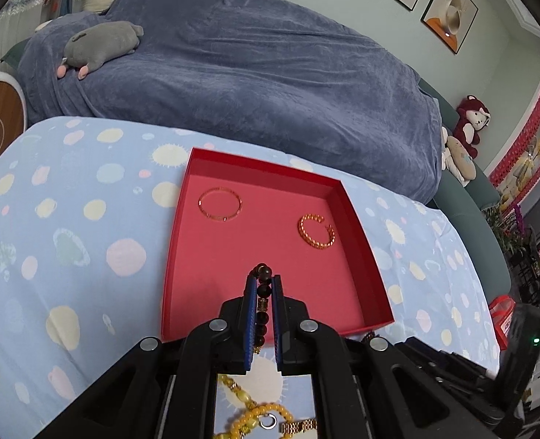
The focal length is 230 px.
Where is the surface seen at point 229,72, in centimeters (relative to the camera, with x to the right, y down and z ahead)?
(-17.3, -65.5, 83.9)

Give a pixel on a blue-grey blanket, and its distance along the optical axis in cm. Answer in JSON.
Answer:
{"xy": [263, 65], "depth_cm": 92.0}

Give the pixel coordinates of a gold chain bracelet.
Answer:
[316, 230]

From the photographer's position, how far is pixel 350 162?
2.997 ft

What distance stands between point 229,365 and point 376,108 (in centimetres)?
136.9

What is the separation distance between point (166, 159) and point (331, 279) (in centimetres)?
30.3

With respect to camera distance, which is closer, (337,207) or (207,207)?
(207,207)

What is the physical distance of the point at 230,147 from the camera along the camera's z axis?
401 millimetres

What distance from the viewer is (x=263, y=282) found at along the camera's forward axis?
0.402 ft

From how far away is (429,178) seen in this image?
41.03 inches

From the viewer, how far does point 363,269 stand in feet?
0.923

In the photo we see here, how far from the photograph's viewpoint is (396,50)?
3.719ft

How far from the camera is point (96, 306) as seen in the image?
0.526 ft

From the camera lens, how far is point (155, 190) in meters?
0.278

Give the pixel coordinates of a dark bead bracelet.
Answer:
(263,307)

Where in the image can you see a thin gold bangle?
(220,205)

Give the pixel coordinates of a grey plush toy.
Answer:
[103,45]

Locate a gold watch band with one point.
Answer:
(300,425)

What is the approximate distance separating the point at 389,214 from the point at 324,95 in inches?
32.21

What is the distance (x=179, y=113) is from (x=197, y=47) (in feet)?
1.657

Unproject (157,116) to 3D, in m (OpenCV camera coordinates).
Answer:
(-0.402, -0.373, 0.679)

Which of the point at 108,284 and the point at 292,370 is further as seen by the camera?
the point at 108,284
